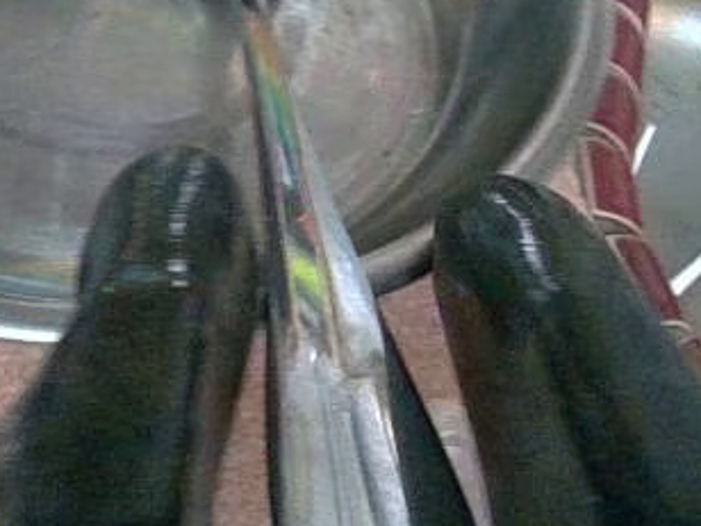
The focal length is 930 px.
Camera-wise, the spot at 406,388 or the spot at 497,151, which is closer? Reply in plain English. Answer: The spot at 406,388 is closer.
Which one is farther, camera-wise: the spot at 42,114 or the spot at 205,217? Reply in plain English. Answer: I think the spot at 42,114.
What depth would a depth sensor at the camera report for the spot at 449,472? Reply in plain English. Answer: The spot at 449,472 sits about 8.5 centimetres away.
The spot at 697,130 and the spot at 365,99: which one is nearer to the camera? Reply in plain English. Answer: Pretty sure it's the spot at 365,99.
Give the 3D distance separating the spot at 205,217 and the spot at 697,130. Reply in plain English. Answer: Best guess: 36.1 centimetres.
